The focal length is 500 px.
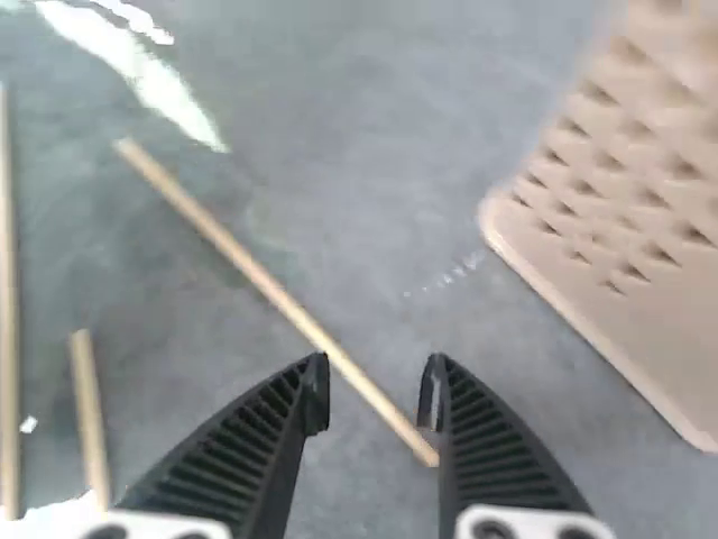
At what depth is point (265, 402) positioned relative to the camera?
4.30 inches

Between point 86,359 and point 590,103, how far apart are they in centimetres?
19.8

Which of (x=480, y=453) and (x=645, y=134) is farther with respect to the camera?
(x=645, y=134)

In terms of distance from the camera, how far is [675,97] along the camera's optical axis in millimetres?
130

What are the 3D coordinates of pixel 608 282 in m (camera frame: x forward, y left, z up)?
(0.200, -0.094, -0.005)

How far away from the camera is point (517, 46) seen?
0.897ft

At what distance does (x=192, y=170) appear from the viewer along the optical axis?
22.8cm

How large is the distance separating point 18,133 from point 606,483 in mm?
291

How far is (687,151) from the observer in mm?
138

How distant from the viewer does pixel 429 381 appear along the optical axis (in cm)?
11.5

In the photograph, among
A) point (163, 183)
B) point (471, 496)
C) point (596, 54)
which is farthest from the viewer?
point (163, 183)

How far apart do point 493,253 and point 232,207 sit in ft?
0.391

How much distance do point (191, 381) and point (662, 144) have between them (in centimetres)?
18.0

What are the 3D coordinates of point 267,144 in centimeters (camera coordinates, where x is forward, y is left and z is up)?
(23.7, 4.8, 5.9)

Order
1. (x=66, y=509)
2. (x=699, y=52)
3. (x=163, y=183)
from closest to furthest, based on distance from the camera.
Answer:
(x=699, y=52) < (x=66, y=509) < (x=163, y=183)

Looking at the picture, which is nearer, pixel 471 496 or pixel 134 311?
pixel 471 496

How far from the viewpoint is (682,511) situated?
205 millimetres

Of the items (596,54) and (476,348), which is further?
(476,348)

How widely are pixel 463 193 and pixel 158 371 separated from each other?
0.504 ft

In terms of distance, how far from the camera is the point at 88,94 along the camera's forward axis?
23.4 centimetres

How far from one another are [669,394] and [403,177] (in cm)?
14.9

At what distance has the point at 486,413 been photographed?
98 mm

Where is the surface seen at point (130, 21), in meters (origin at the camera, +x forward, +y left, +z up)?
(0.250, 0.118, 0.122)
